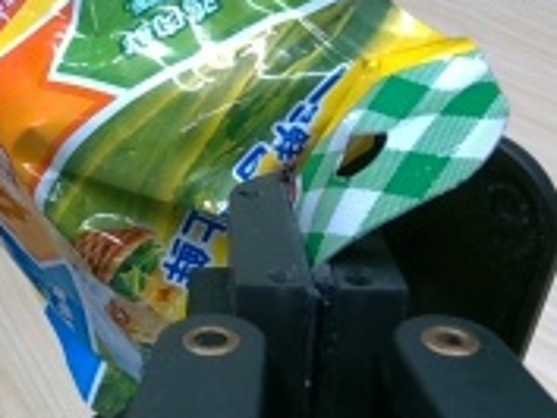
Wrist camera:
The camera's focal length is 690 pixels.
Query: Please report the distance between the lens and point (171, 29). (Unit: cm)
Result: 13.0 cm
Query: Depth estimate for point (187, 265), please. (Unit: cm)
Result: 13.2 cm
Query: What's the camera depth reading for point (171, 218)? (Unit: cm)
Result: 13.1 cm
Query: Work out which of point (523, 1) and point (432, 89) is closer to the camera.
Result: Point (432, 89)
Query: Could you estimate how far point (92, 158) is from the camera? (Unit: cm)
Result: 13.1 cm
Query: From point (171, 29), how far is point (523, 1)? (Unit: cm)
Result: 54.6 cm
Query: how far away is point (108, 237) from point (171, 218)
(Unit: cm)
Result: 1.6 cm
